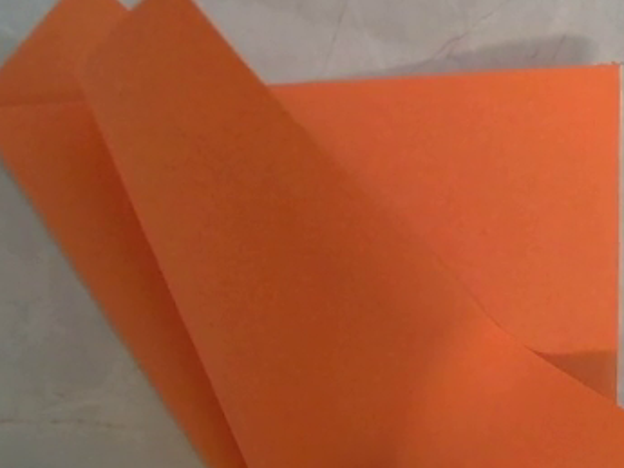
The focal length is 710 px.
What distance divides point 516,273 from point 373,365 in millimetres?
26

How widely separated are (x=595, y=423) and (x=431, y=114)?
0.048 m

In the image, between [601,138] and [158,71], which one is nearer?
[158,71]

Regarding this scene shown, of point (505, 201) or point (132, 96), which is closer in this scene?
point (132, 96)

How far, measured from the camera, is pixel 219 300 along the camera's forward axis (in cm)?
7.2

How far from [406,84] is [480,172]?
0.58 inches

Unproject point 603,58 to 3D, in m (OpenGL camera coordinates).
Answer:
(0.042, 0.025, -0.100)

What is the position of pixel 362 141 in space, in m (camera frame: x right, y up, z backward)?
(0.006, 0.011, -0.082)

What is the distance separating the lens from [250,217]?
7.3 cm

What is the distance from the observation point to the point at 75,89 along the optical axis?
7.0 cm

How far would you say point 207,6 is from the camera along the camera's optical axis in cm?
7.7

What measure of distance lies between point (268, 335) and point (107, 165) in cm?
2.3

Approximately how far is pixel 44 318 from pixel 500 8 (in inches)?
2.60

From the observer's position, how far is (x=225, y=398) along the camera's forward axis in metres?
0.075

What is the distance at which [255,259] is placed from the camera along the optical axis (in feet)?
0.239

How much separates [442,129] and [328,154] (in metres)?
0.017

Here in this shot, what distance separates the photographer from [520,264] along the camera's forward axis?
0.092 meters

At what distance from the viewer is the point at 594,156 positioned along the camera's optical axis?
0.094 m

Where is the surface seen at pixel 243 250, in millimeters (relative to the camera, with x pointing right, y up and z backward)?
(-7, -2, -72)

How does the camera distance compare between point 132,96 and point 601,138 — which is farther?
point 601,138

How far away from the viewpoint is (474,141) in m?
0.088
